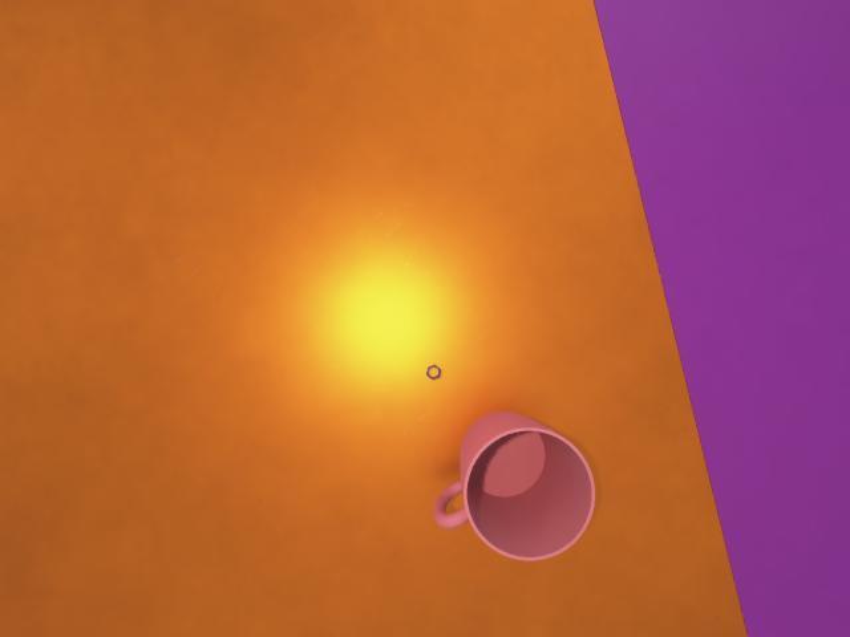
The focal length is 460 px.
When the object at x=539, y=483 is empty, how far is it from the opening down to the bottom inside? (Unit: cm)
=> About 10.3 cm.
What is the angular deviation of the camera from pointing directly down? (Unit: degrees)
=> About 2°.
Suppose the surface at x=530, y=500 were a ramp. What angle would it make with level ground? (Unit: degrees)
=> About 85°.
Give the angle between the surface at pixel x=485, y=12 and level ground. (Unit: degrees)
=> About 0°.
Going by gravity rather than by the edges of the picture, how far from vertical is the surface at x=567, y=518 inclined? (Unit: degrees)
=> About 2°.
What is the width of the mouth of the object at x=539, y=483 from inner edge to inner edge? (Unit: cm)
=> About 8.7 cm.
